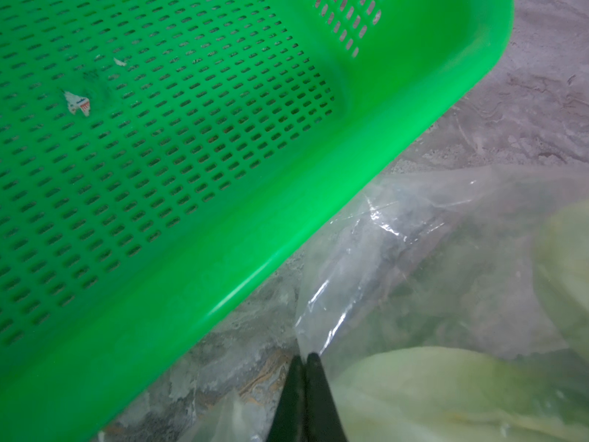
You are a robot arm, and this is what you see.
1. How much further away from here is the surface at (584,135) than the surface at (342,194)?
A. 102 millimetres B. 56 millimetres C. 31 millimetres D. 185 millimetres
D. 185 millimetres
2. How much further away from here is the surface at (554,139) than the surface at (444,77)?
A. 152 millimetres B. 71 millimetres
A. 152 millimetres
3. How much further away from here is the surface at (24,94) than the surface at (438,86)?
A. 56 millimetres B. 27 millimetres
A. 56 millimetres
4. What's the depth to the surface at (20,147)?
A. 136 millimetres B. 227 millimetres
A. 136 millimetres
